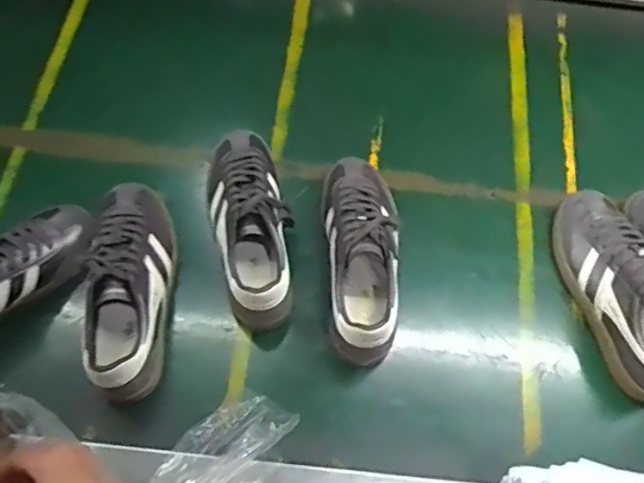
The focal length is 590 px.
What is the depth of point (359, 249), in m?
0.67
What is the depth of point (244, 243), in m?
0.67
